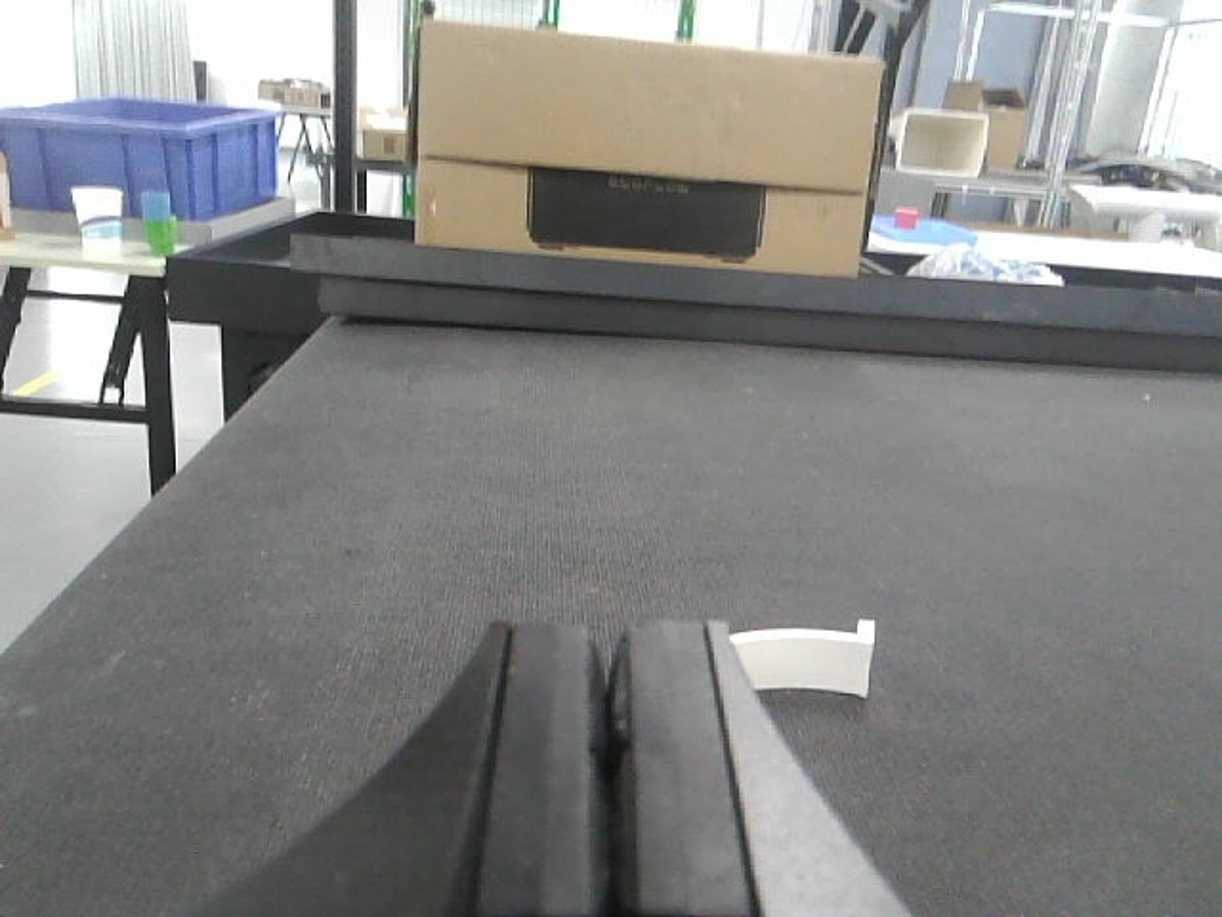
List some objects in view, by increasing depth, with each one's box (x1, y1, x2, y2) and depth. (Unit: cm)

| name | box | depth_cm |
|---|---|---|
| white plastic object | [731, 619, 874, 697] | 40.6 |
| brown cardboard box | [416, 21, 880, 275] | 92.2 |
| white cup | [71, 185, 124, 254] | 134.5 |
| blue plastic crate | [0, 97, 277, 220] | 148.8 |

